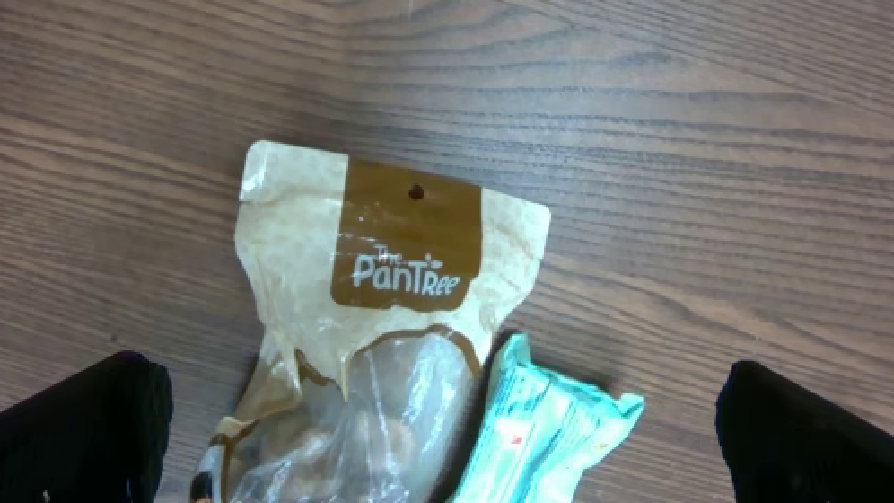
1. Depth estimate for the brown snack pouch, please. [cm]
Around 25.4 cm
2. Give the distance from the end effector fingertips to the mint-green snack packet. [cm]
Around 20.4 cm
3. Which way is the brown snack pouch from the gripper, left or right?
Left
